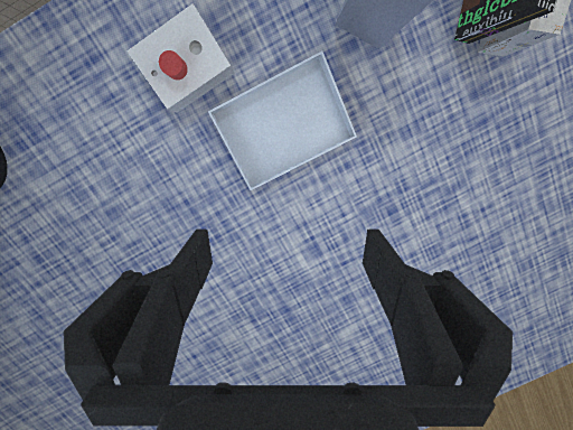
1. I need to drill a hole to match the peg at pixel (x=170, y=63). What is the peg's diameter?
about 21 millimetres
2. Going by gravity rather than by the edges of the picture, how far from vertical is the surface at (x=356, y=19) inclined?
about 0°
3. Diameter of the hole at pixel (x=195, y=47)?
about 13 millimetres
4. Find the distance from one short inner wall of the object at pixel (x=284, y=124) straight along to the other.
about 133 millimetres
